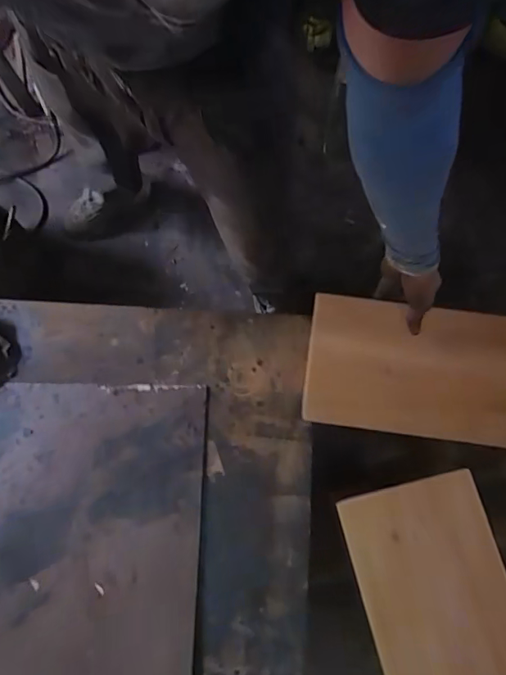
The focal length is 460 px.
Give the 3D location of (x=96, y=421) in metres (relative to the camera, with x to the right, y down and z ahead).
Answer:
(-0.276, 0.148, 0.797)

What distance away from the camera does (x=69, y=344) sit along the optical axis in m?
0.833

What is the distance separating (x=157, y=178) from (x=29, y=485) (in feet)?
3.099

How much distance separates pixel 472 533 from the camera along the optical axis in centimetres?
66.2

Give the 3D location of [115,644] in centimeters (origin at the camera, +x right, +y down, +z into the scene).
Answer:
(-22.4, 49.8, 73.2)

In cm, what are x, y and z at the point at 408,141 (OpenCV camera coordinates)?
(14.2, -17.9, 42.0)

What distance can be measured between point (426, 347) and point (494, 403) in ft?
0.450

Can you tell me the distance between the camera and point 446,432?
738 millimetres

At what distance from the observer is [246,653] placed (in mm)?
716

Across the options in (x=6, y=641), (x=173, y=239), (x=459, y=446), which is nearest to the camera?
(x=6, y=641)

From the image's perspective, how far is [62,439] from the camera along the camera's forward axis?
79.4 cm

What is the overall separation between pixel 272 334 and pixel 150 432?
28.0cm

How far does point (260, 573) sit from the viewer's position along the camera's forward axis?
73.8 centimetres

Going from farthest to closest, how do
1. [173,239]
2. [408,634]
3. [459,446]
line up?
1. [173,239]
2. [459,446]
3. [408,634]

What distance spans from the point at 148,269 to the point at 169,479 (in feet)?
2.360

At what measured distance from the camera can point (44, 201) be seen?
4.508 feet

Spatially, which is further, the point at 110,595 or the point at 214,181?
the point at 110,595

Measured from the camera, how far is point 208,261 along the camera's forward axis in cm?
134.0

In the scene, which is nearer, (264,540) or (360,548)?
(360,548)

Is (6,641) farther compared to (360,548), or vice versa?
(6,641)

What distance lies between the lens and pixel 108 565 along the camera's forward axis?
29.18 inches

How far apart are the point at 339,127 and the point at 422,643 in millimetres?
1253

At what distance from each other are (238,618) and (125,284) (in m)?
0.907
